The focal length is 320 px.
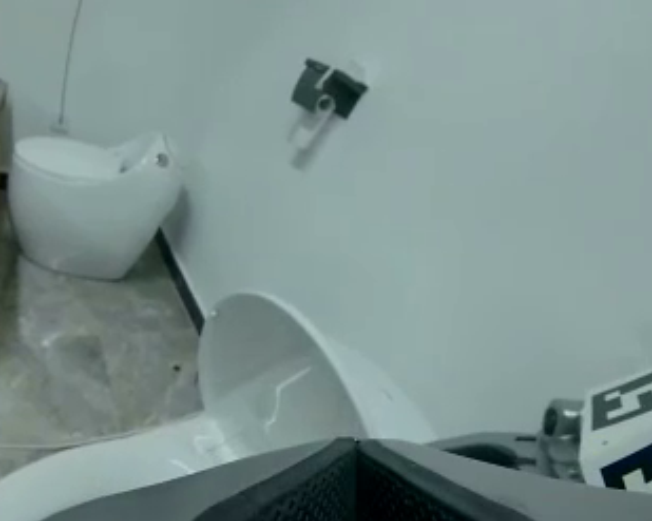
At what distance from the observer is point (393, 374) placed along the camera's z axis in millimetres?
701

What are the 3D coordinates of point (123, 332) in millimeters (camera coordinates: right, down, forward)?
(-750, 253, 1065)

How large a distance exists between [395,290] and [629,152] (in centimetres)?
55.9

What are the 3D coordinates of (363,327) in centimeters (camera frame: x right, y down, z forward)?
(9.3, 16.6, 76.8)

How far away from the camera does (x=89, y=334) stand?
970 mm

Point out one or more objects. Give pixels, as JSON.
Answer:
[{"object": "raised lid", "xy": [279, 382]}]

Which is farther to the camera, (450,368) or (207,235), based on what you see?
(207,235)

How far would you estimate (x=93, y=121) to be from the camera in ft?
4.518

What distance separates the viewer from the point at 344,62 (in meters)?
0.803

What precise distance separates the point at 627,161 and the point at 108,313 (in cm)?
156.9

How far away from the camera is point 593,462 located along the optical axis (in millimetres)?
89

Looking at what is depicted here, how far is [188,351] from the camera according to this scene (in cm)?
116.2

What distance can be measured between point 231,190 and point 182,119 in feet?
2.427

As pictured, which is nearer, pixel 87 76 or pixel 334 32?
pixel 334 32

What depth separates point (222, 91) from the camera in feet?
4.504

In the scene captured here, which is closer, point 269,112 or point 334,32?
point 334,32

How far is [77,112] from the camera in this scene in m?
1.309

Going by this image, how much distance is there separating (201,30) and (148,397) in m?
1.643
